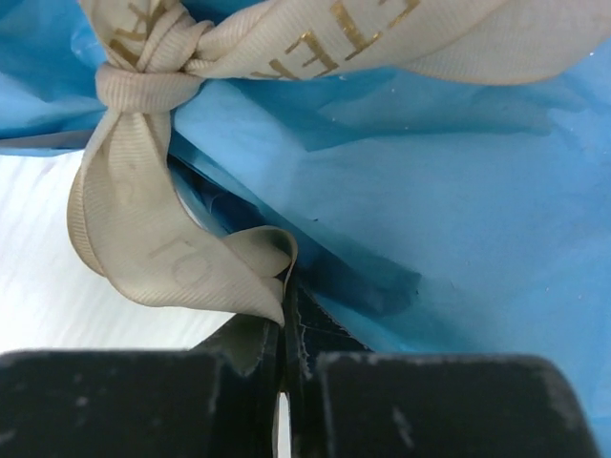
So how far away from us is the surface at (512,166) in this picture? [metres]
0.135 metres
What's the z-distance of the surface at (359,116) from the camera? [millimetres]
128 millimetres
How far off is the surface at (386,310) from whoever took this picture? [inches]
5.8 inches
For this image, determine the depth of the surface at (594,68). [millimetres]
126 millimetres
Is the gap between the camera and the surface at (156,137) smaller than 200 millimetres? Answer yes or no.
yes
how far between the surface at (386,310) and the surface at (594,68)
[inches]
3.9 inches
